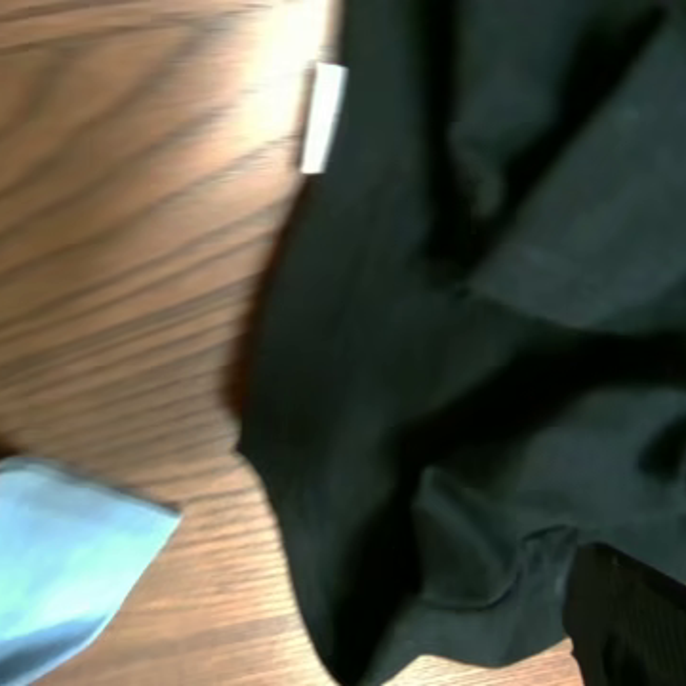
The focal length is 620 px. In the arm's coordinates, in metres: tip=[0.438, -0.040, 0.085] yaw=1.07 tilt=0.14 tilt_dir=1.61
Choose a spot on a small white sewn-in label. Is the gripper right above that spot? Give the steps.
Small white sewn-in label: at (330, 73)
Where the gripper would land: (234, 342)
Gap right in the image ≈ 0.025 m
Gap up in the image ≈ 0.072 m
Image right, in the arm's axes = (cos(yaw), sin(yaw)) = (cos(1.07), sin(1.07)) = (0.480, 0.877)
Image up, in the arm's axes = (-sin(yaw), cos(yaw)) = (-0.877, 0.480)
Move = gap right × image right + gap up × image up = 0.025 × (0.480, 0.877) + 0.072 × (-0.877, 0.480) = (-0.051, 0.056) m
New position = tip + move = (0.438, -0.040) + (-0.051, 0.056) = (0.387, 0.016) m
Length of the move = √((-0.051)² + 0.056²) = 0.076 m
Lined up (within 0.02 m)? 0.076 ≥ 0.02, so no
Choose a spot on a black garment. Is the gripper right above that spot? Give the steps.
Black garment: at (566, 359)
Where the gripper would land: (234, 342)
Gap right in the image ≈ 0.098 m
Gap up in the image ≈ -0.006 m
Image right, in the arm's axes = (cos(yaw), sin(yaw)) = (cos(1.07), sin(1.07)) = (0.480, 0.877)
Image up, in the arm's axes = (-sin(yaw), cos(yaw)) = (-0.877, 0.480)
Move = gap right × image right + gap up × image up = 0.098 × (0.480, 0.877) + (-0.006) × (-0.877, 0.480) = (0.052, 0.083) m
New position = tip + move = (0.438, -0.040) + (0.052, 0.083) = (0.490, 0.043) m
Length of the move = √(0.052² + 0.083²) = 0.098 m
Lined up (within 0.02 m)? 0.098 ≥ 0.02, so no
